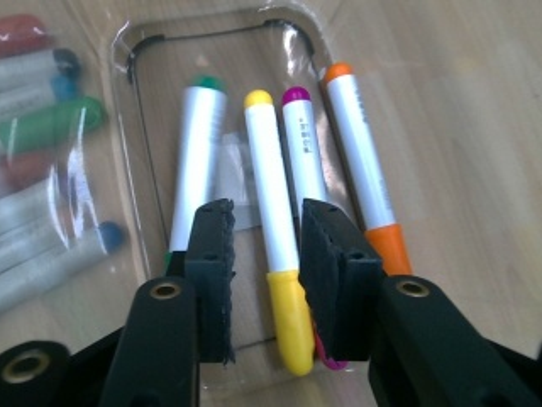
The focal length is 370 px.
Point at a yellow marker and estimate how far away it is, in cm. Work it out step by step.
Position in the image: (270, 187)
Edge pixels: (255, 90), (301, 375)
Size in pixels = sqrt((301 - 255)^2 + (375 - 90)^2) = 289 px
Actual size ≈ 13.7 cm
Depth = focal length * actual size / size in pixels = 370 * 13.7 / 289 = 17.5 cm
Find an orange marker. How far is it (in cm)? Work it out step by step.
Position in the image: (359, 143)
Edge pixels: (351, 175), (378, 167)
Size in pixels = sqrt((378 - 351)^2 + (175 - 167)^2) = 28 px
Actual size ≈ 1.4 cm
Depth = focal length * actual size / size in pixels = 370 * 1.4 / 28 = 18.5 cm
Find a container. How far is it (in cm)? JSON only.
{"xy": [131, 51], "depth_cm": 19.8}
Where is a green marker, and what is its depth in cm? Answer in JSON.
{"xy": [197, 151], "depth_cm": 17.9}
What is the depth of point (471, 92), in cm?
21.6
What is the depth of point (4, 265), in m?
0.161
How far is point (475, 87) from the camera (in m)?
0.217
